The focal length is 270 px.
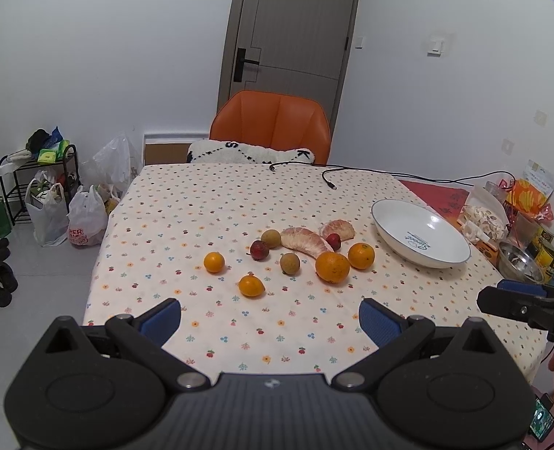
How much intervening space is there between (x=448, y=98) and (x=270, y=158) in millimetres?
904

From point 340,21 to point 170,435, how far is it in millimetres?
2201

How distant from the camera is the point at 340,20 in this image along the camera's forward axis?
153.4 cm

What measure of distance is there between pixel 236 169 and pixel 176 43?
1.363 m

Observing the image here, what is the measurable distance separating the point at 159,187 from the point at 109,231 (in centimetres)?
16.4

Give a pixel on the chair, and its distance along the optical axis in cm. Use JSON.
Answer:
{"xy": [270, 127], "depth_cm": 108.3}

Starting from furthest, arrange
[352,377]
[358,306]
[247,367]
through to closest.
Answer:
[358,306] → [247,367] → [352,377]

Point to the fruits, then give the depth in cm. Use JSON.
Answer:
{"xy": [291, 257], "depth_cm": 34.2}

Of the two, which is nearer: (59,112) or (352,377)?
(352,377)

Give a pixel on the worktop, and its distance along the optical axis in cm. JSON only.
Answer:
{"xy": [186, 211], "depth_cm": 43.9}

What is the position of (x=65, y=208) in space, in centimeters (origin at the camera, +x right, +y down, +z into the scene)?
(-127.9, -11.8, 127.4)

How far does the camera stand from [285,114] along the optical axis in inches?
41.90

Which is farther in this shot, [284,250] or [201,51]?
[201,51]

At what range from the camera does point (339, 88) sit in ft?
6.028

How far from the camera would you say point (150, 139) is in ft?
5.319

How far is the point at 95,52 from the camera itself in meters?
1.177

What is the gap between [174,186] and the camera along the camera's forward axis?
1.681ft

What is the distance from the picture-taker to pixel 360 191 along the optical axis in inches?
24.92

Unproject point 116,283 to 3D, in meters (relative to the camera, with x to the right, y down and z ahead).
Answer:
(-0.190, 0.067, 0.276)

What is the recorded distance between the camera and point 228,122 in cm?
101.9
